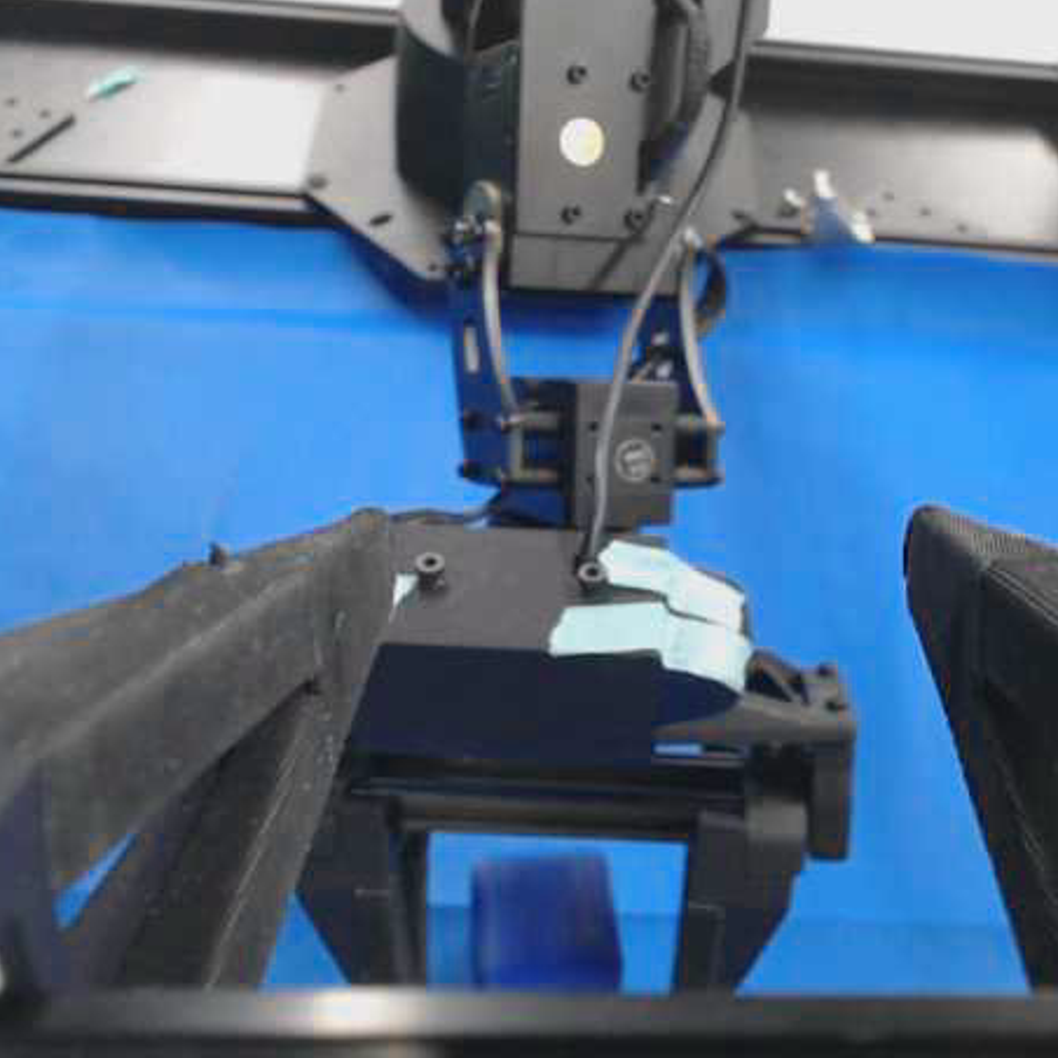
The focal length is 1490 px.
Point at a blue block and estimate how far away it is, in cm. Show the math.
Pixel: (546, 921)
Edges: (469, 922), (619, 922)
Size in pixels = 619 - 469 = 150 px
Physical size ≈ 3.6 cm
Depth = focal length × physical size / size in pixels = 1490 × 3.6 / 150 = 35.8 cm
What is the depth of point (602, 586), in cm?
27.4
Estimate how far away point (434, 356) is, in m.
0.608
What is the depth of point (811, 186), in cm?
71.7
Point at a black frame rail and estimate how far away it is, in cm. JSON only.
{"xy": [139, 99], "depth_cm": 72.0}
